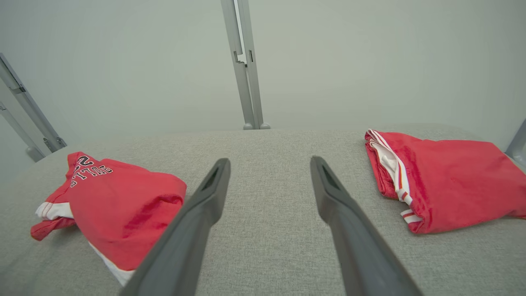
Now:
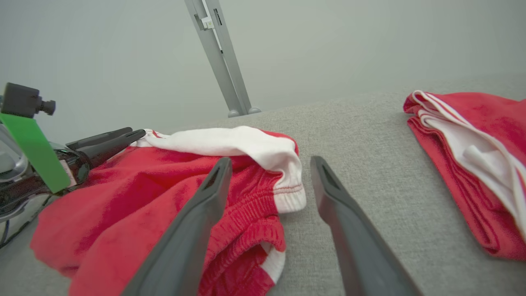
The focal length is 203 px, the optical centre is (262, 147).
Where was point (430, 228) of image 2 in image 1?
[363, 188]
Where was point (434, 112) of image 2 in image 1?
[376, 140]
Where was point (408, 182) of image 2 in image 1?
[358, 171]
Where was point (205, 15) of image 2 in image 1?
[241, 53]
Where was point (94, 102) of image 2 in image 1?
[133, 102]
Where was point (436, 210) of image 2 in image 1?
[367, 182]
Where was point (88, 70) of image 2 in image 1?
[137, 76]
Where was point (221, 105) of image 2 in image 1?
[239, 118]
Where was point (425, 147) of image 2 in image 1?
[370, 156]
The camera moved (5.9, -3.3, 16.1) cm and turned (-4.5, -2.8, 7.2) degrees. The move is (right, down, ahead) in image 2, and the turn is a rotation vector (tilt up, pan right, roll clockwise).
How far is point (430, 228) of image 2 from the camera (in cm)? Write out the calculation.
In image 1: (363, 188)
Lens distortion: small
Corrected for the turn = (363, 188) rotated by (4.5, 2.8, -7.2) degrees = (378, 159)
Shift in y = 159 - 228 = -69 px
Pixels from centre = 159 - 147 = 12 px
Depth = (focal length * move down - pixels from centre * move ahead) / shift = (203 * (-3.3) - 12 * 16.1) / (-69) = (-669.9 - 193.2) / (-69) = -863.1 / (-69) = 12.5 cm
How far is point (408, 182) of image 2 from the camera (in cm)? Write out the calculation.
In image 1: (358, 171)
Lens distortion: small
Corrected for the turn = (358, 171) rotated by (4.5, 2.8, -7.2) degrees = (371, 142)
Shift in y = 142 - 182 = -40 px
Pixels from centre = 142 - 147 = -5 px
Depth = (focal length * move down - pixels from centre * move ahead) / shift = (203 * (-3.3) - (-5) * 16.1) / (-40) = (-669.9 - (-80.5)) / (-40) = -589.4 / (-40) = 14.7 cm
